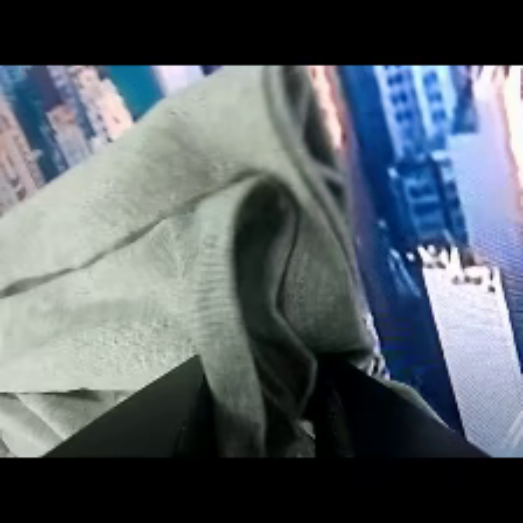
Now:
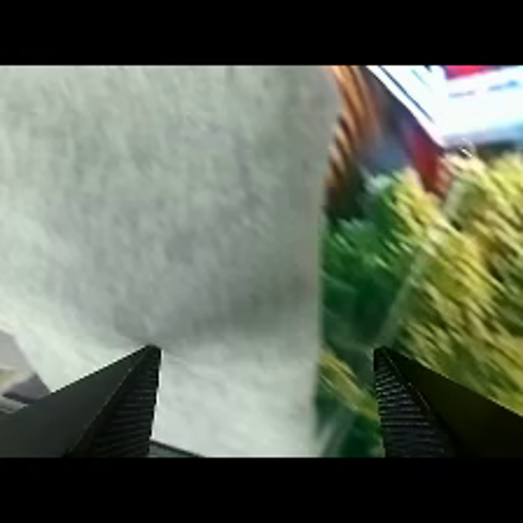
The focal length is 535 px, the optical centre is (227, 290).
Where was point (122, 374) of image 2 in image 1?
on the gripper
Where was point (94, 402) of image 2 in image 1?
on the gripper
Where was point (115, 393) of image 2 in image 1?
on the gripper
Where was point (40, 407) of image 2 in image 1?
on the gripper
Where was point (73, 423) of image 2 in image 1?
on the gripper
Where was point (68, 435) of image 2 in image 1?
on the gripper
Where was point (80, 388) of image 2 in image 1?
on the gripper
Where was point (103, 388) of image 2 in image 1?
on the gripper
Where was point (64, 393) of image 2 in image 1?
on the gripper
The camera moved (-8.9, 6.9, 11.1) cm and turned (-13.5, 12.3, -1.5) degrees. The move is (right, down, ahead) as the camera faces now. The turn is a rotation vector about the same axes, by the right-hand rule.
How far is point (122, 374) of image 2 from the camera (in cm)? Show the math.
Match in image 1: it moves with the camera, so can't triangulate
Depth by eye ≈ 14.5 cm
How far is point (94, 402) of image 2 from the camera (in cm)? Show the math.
Match in image 1: it moves with the camera, so can't triangulate
Depth by eye ≈ 12.9 cm
